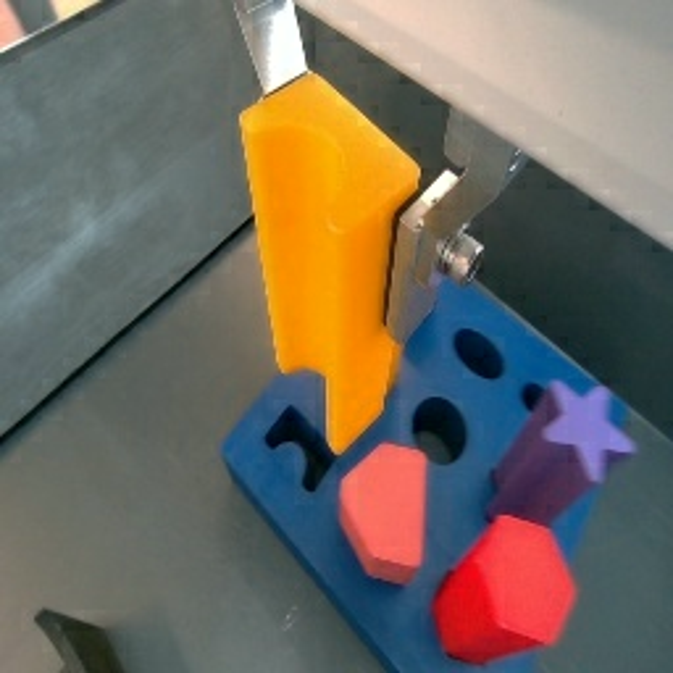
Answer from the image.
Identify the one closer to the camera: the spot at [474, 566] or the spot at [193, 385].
spot at [474, 566]
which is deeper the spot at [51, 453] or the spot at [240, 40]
spot at [240, 40]
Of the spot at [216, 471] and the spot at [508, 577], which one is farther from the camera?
spot at [216, 471]
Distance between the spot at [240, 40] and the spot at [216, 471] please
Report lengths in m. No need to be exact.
0.36
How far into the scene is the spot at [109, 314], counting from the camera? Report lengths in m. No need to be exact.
0.40
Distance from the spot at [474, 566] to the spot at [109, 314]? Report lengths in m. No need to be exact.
0.37
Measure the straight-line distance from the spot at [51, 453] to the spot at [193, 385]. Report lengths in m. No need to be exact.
0.13
